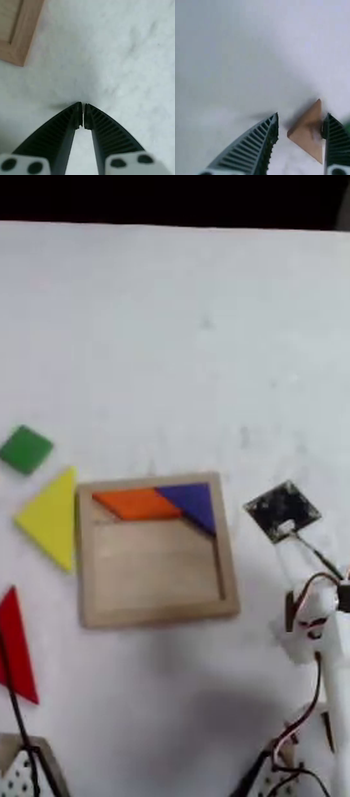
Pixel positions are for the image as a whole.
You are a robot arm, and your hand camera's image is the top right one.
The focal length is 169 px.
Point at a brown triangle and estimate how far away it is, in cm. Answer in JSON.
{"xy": [306, 133], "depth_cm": 12.4}
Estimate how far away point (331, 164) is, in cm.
8.6
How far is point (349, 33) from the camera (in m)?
0.114
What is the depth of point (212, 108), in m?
0.124
